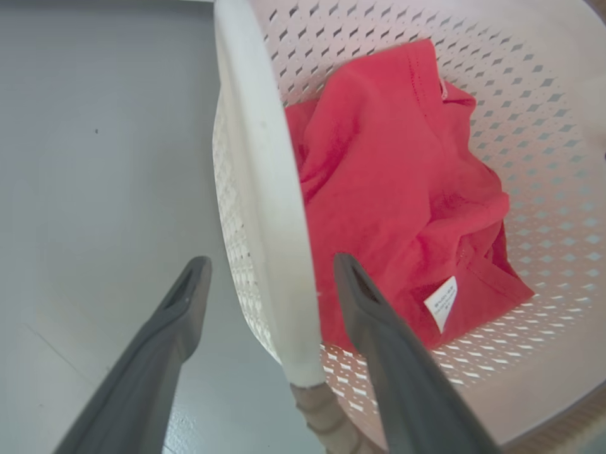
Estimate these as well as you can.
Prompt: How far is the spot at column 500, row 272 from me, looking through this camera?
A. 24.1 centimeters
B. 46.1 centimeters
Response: A.

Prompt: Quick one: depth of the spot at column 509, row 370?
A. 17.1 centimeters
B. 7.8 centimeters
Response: A.

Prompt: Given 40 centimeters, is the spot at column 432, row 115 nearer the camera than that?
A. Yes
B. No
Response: A.

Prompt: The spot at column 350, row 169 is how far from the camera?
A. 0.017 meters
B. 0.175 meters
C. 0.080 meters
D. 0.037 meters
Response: B.

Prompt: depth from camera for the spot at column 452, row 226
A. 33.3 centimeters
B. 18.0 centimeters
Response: B.

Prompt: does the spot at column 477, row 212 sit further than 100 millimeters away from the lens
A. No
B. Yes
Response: B.

